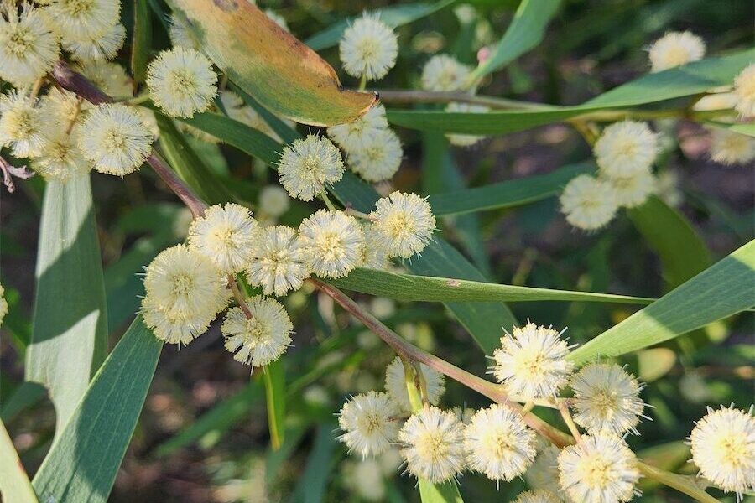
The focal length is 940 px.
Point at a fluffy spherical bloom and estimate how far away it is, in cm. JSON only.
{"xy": [182, 294], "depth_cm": 11.9}
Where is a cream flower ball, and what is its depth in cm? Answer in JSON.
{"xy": [532, 362], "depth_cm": 12.4}
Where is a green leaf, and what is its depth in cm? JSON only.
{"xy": [460, 288], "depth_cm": 13.1}
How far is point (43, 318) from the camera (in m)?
0.153
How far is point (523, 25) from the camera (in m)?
0.172
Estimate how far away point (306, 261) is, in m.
0.125
